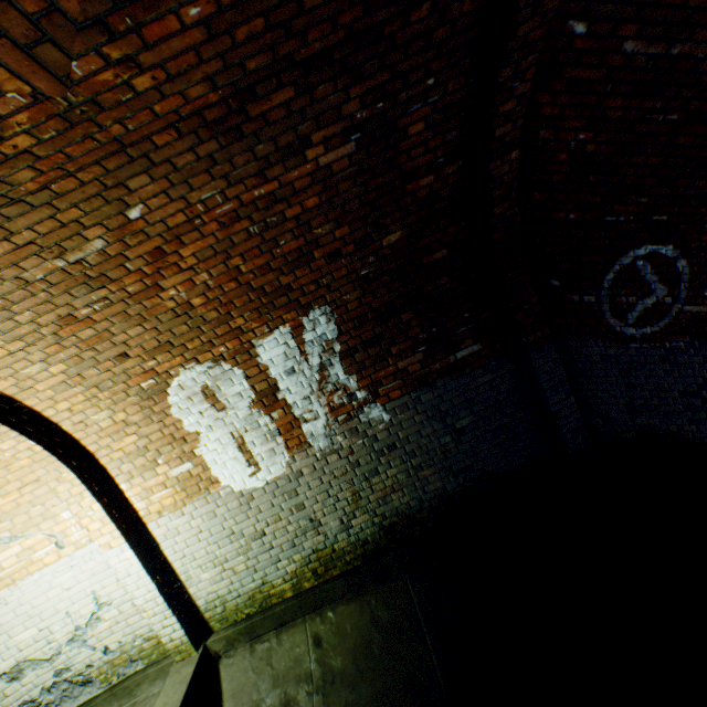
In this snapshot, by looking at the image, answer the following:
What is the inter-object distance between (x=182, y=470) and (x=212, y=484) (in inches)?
14.2

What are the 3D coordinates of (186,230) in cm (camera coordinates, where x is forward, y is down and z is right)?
(262, -91, -124)

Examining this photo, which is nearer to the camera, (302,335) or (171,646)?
(302,335)

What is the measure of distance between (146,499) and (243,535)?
3.77 ft

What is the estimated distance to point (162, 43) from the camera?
135 cm

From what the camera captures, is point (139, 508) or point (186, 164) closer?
point (186, 164)

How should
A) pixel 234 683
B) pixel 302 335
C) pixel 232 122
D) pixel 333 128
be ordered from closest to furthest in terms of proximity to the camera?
1. pixel 232 122
2. pixel 333 128
3. pixel 302 335
4. pixel 234 683

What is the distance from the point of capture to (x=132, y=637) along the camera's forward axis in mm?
4148

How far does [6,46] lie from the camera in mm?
1122

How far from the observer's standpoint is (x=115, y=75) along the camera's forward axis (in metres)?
1.39

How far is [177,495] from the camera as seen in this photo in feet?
13.0

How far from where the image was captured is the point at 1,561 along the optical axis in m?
3.82

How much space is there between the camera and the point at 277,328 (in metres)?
3.55

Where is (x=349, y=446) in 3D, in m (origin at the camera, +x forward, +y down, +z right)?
(4.00, 1.06, -0.04)

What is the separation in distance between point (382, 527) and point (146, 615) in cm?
295

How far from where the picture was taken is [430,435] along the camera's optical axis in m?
4.04

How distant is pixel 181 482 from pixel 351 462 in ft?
6.26

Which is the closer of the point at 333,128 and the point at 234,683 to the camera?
the point at 333,128

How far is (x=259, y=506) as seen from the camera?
405cm

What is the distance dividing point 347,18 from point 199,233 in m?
1.67

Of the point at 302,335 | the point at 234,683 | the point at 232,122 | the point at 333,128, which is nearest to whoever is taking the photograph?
the point at 232,122

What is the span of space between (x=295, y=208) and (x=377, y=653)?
4340 millimetres

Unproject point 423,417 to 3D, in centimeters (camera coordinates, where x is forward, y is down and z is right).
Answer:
(400, 72, 79)
